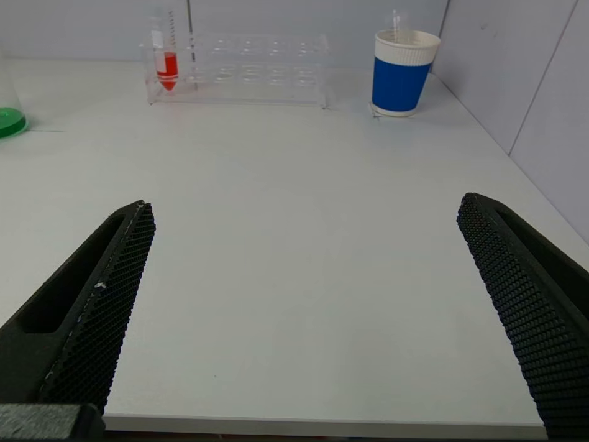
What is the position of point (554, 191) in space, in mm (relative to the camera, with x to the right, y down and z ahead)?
(246, -28, 394)

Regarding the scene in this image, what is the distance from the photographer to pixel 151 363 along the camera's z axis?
0.770ft

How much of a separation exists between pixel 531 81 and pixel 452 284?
0.870 feet

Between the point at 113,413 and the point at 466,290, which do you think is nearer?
the point at 113,413

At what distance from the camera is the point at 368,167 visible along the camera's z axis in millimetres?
430

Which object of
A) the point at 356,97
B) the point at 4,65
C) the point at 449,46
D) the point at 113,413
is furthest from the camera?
the point at 449,46

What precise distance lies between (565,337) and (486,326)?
0.212 m

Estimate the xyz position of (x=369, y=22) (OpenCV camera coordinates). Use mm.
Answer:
(118, -311, 643)

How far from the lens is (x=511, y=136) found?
1.522 feet

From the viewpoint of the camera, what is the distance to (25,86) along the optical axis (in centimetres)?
56.0

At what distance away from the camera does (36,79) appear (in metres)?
0.580

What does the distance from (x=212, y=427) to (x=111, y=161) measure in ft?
0.982

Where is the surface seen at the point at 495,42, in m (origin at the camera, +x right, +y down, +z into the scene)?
(0.242, -0.215, 0.500)

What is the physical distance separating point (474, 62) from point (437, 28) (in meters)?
0.138

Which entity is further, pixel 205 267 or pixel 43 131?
pixel 43 131

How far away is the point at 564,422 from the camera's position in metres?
0.080

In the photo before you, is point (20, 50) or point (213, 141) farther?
point (20, 50)

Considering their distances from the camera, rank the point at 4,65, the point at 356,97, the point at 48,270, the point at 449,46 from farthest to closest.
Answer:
the point at 449,46, the point at 356,97, the point at 4,65, the point at 48,270

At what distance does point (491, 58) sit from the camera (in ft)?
1.670

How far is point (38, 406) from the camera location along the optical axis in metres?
0.059

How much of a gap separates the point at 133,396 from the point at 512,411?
0.692 feet

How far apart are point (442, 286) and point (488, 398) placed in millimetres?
86

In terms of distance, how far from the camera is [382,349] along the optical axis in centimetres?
25.4
